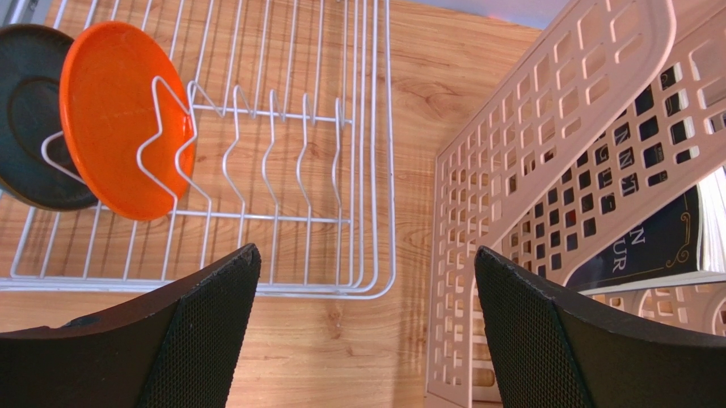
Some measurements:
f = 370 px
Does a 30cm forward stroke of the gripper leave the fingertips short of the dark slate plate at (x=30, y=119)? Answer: no
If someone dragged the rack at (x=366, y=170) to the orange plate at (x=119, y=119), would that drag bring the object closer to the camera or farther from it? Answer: closer
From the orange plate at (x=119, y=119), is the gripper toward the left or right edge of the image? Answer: right
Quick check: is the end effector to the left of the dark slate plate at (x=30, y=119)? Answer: no
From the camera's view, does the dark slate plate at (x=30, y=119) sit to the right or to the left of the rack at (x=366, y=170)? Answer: left
